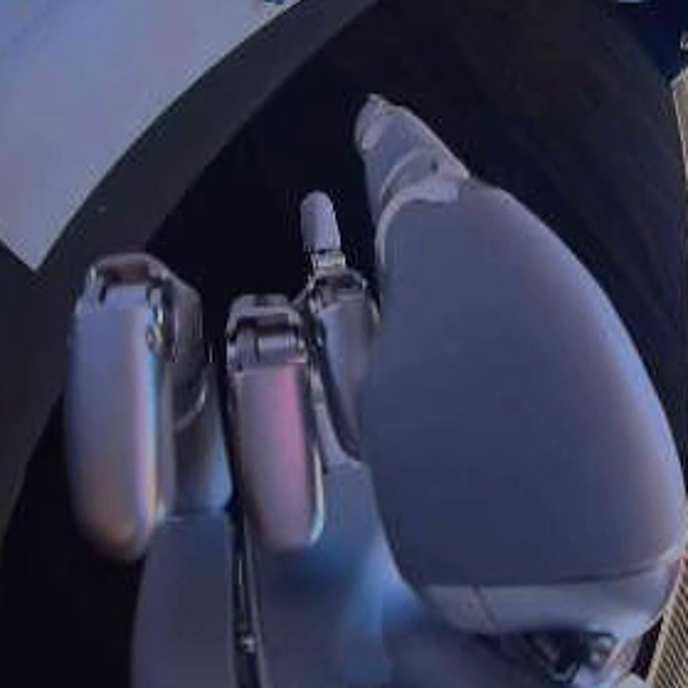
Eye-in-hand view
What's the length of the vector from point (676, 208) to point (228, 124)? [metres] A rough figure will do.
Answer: about 1.90 metres
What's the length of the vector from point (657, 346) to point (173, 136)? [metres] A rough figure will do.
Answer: about 1.43 metres
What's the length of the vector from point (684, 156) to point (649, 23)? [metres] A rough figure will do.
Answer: about 1.31 metres
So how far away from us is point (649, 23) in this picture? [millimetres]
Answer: about 1337 millimetres
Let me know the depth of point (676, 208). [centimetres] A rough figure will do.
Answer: about 101 centimetres
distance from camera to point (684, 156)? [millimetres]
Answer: about 1117 millimetres
